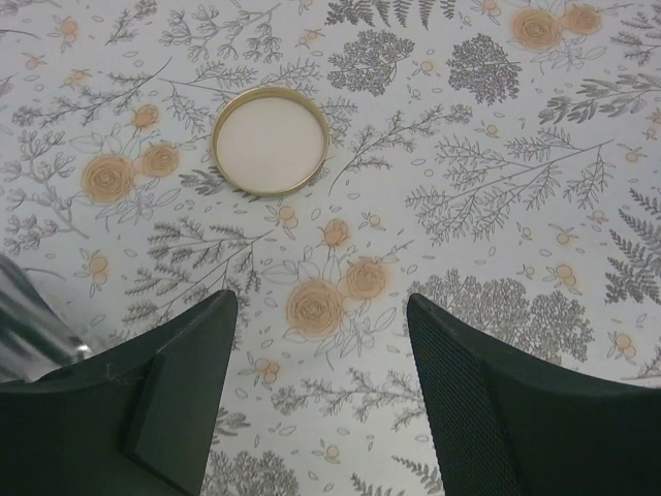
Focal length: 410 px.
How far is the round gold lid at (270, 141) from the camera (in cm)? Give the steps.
Physical size ≈ 8.8 cm
Edges: (212, 141), (328, 141)
Apparent size = 328 − 212 = 116 px
Depth = focal length × physical size ÷ apparent size = 410 × 8.8 ÷ 116 = 31.1 cm
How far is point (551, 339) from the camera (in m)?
0.275
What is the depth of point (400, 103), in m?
0.313
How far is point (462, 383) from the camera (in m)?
0.089
